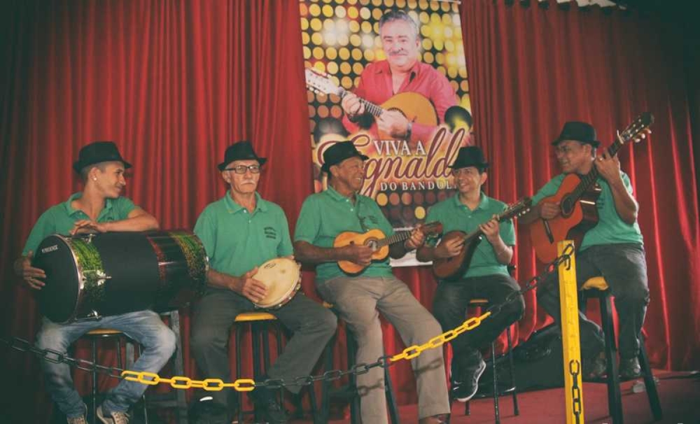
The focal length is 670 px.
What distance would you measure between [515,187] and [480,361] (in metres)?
1.84

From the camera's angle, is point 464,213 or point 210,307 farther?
point 464,213

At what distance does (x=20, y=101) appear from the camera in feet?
14.1

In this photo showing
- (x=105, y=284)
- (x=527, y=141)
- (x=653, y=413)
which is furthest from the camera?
(x=527, y=141)

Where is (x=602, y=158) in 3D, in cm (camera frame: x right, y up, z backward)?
(151, 32, -401)

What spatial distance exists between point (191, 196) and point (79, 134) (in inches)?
32.3

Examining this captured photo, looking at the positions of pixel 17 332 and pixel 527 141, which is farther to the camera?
pixel 527 141

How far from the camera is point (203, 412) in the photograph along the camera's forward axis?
3.61m

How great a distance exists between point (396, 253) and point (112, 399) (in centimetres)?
188

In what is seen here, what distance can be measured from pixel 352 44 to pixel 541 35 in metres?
1.78

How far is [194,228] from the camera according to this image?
13.6ft

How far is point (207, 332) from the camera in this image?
3623 millimetres

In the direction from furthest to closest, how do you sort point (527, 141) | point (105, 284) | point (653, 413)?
point (527, 141) > point (653, 413) > point (105, 284)

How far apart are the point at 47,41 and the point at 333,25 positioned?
199 centimetres

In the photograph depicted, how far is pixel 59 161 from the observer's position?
4359mm

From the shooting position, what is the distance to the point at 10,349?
414cm

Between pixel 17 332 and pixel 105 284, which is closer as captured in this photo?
pixel 105 284

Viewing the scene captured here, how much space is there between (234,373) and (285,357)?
1.01 meters

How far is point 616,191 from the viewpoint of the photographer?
4.09 meters

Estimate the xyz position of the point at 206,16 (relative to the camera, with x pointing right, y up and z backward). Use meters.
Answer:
(-1.01, 1.38, -4.74)

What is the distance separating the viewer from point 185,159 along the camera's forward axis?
4578 millimetres

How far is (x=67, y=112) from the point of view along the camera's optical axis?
14.4ft

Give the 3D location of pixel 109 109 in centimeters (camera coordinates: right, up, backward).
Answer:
(-160, 68, -446)
